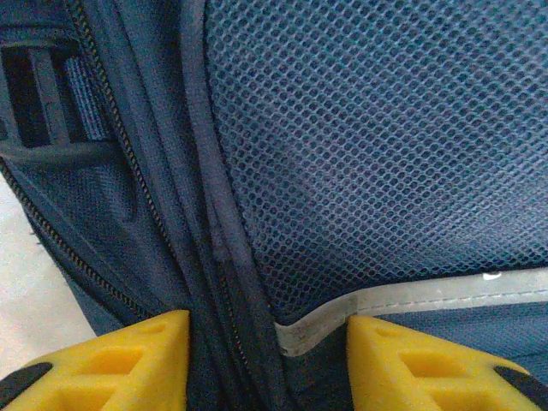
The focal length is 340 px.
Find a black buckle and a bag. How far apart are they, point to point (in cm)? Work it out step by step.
Black buckle: at (43, 132), depth ≈ 8.2 cm
Bag: at (272, 169), depth ≈ 7.4 cm
Difference across the image ≈ 5.7 cm
Depth difference = 8.2 - 7.4 = 0.8 cm
Distance = sqrt(difference across the image^2 + depth difference^2) = sqrt(5.7^2 + 0.8^2) = 5.8 cm
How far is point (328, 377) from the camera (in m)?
0.095
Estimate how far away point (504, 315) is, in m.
0.091
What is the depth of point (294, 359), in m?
0.091
